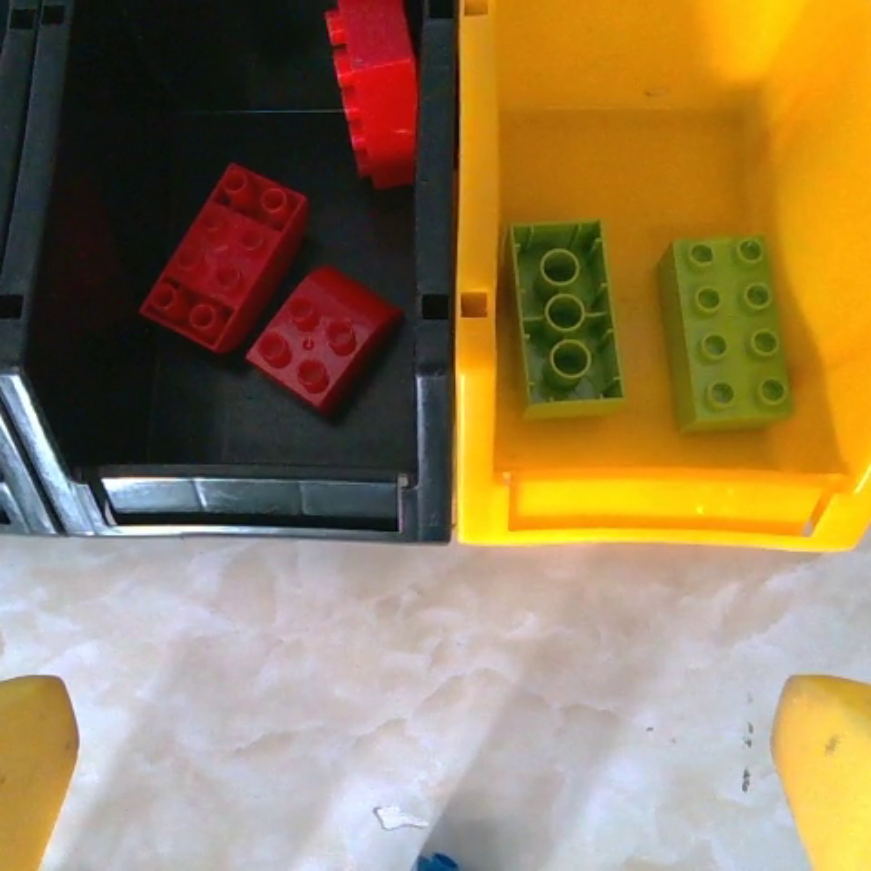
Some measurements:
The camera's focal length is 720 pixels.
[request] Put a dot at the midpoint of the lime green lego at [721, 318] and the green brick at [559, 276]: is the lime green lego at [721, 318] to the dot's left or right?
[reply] right
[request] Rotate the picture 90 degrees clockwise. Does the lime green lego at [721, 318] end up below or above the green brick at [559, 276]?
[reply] below
